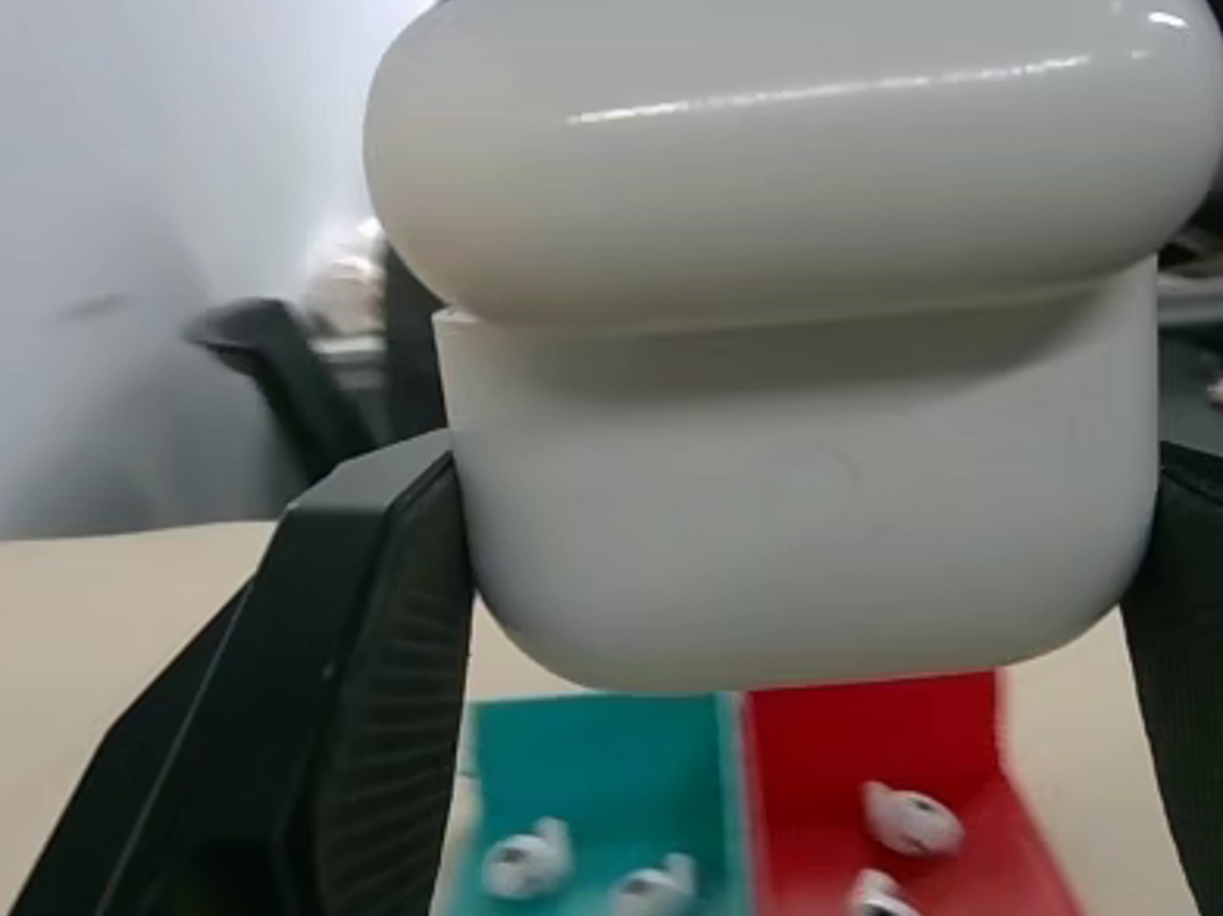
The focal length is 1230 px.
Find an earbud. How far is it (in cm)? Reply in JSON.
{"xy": [530, 867], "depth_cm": 33.8}
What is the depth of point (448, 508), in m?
0.09
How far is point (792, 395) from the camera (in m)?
0.08
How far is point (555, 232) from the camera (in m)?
0.07
